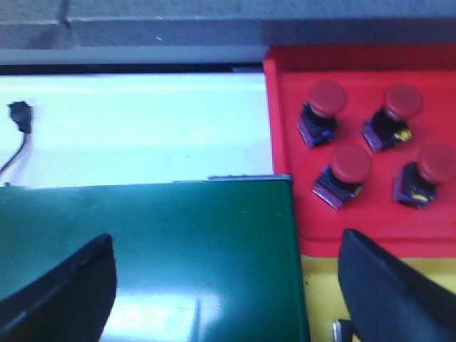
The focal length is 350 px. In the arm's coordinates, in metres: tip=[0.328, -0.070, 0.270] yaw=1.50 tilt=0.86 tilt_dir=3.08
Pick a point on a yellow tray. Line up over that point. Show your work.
Yellow tray: pixel (325, 303)
Where the gripper would land: (238, 315)
Error right in the picture ≈ 0.082 m
Error up in the picture ≈ 0.016 m
Picture right, in the arm's axes = (cos(yaw), sin(yaw)) = (cos(1.50), sin(1.50)) = (0.071, 0.997)
Picture up, in the arm's axes = (-sin(yaw), cos(yaw)) = (-0.997, 0.071)
Move = error right · picture right + error up · picture up = 0.082 · (0.071, 0.997) + 0.016 · (-0.997, 0.071) = (-0.010, 0.083) m
New position = tip + move = (0.328, -0.070) + (-0.010, 0.083) = (0.318, 0.013) m
Length of the move = √((-0.010)² + 0.083²) = 0.084 m
Lined up to begin with (within 0.02 m)? 0.084 ≥ 0.02, so no
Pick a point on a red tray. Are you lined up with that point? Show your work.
Red tray: pixel (410, 231)
Where the gripper would land: (238, 315)
Error right in the picture ≈ 0.179 m
Error up in the picture ≈ 0.083 m
Picture right, in the arm's axes = (cos(yaw), sin(yaw)) = (cos(1.50), sin(1.50)) = (0.071, 0.997)
Picture up, in the arm's axes = (-sin(yaw), cos(yaw)) = (-0.997, 0.071)
Move = error right · picture right + error up · picture up = 0.179 · (0.071, 0.997) + 0.083 · (-0.997, 0.071) = (-0.070, 0.184) m
New position = tip + move = (0.328, -0.070) + (-0.070, 0.184) = (0.258, 0.114) m
Length of the move = √((-0.070)² + 0.184²) = 0.197 m
Lined up (within 0.02 m)? 0.197 ≥ 0.02, so no
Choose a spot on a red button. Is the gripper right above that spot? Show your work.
Red button: pixel (326, 95)
Where the gripper would land: (238, 315)
Error right in the picture ≈ 0.092 m
Error up in the picture ≈ 0.194 m
Picture right, in the arm's axes = (cos(yaw), sin(yaw)) = (cos(1.50), sin(1.50)) = (0.071, 0.997)
Picture up, in the arm's axes = (-sin(yaw), cos(yaw)) = (-0.997, 0.071)
Move = error right · picture right + error up · picture up = 0.092 · (0.071, 0.997) + 0.194 · (-0.997, 0.071) = (-0.187, 0.105) m
New position = tip + move = (0.328, -0.070) + (-0.187, 0.105) = (0.141, 0.035) m
Length of the move = √((-0.187)² + 0.105²) = 0.214 m
Lined up (within 0.02 m)? 0.214 ≥ 0.02, so no
